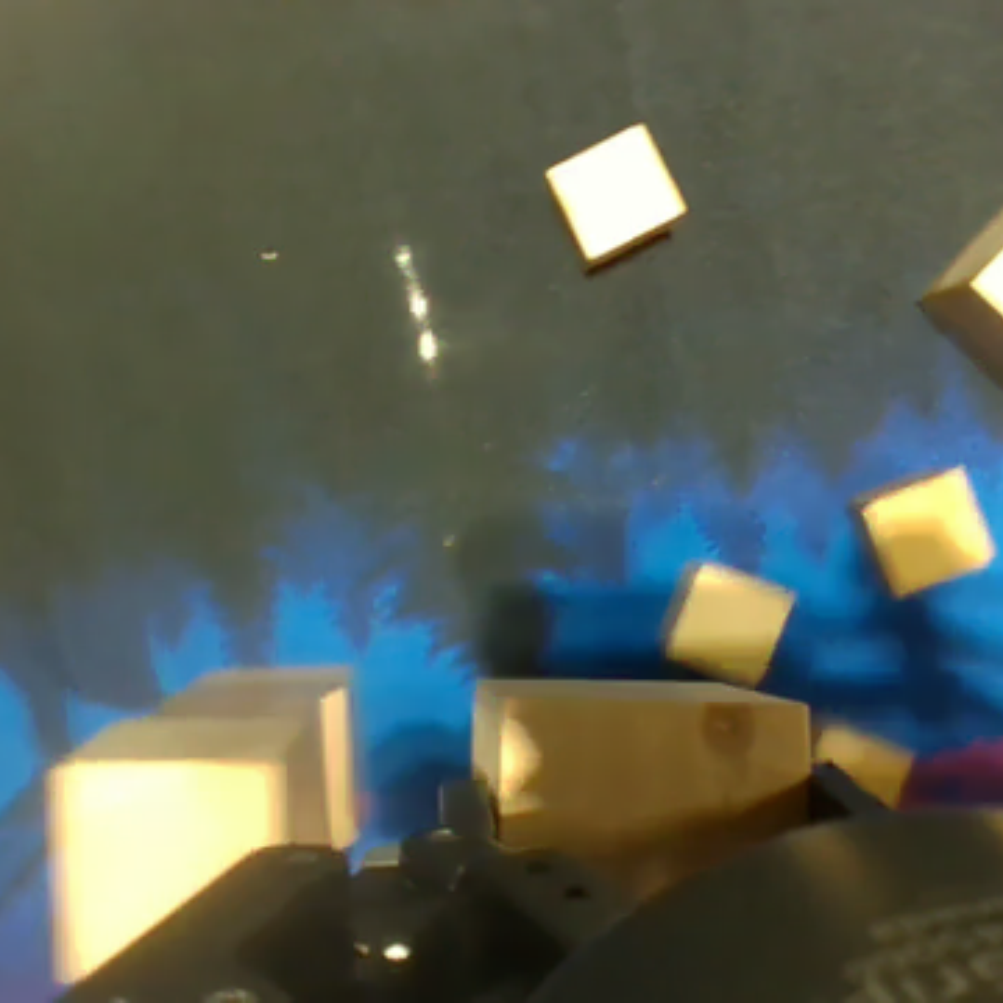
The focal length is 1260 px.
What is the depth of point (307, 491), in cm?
42.1
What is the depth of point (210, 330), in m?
0.42
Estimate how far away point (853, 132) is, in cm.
40.5
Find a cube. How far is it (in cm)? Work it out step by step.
Pixel: (926, 527)
Opposite edges: (874, 550), (979, 512)
Size in pixels = sqrt((979 - 874)^2 + (550 - 512)^2) = 112 px
True size ≈ 3.3 cm
Distance from the camera = focal length * true size / size in pixels = 1260 * 3.3 / 112 = 37.1 cm
